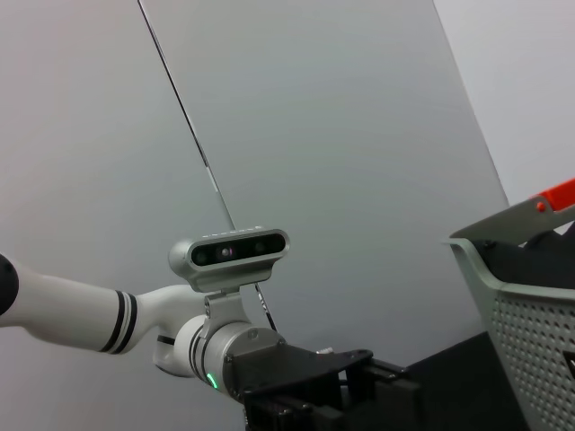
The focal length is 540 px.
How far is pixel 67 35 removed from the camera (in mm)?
702

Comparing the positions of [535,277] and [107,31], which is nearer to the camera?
[535,277]

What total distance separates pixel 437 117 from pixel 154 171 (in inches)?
16.26

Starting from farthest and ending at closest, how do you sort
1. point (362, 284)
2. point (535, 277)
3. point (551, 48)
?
point (362, 284) > point (551, 48) > point (535, 277)

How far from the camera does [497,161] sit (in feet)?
2.640

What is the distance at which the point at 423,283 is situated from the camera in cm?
79.9

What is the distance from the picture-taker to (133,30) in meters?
0.718

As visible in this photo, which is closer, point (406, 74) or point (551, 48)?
point (551, 48)

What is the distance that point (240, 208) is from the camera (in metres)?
0.748

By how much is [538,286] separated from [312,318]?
43.6 cm

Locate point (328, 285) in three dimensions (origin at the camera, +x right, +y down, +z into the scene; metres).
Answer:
(0.049, 0.097, 0.773)

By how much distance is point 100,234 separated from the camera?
71.1 cm

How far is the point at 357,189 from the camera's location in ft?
2.560

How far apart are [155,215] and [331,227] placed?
0.798ft

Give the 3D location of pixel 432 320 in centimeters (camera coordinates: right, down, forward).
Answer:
(20.3, 15.1, 80.0)

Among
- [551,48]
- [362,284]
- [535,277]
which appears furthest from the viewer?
[362,284]

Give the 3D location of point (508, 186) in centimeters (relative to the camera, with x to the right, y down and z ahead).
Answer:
(31.3, -4.5, 79.9)

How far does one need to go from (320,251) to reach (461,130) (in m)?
0.278

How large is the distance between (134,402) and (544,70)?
0.661 metres

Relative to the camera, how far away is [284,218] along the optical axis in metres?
0.760

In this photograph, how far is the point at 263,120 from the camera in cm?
75.4

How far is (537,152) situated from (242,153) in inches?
15.34
